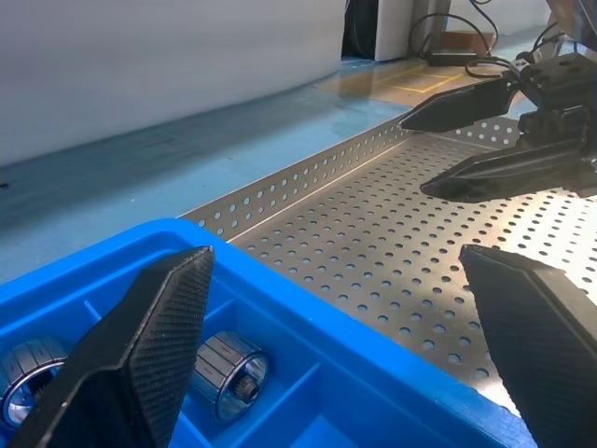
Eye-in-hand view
Relative to the camera, point [376, 297] sits at a depth of 241mm.
Taking depth into account, point [7, 168] and point [33, 274] are 328mm apart.
Point [26, 179] lies at a distance from point [376, 297] of about 406mm.
Point [26, 179] has a depth from the camera of 405mm.
The estimated distance from point [90, 301] to point [288, 192] is 193mm.
Point [33, 274] has a depth from the camera of 178mm.
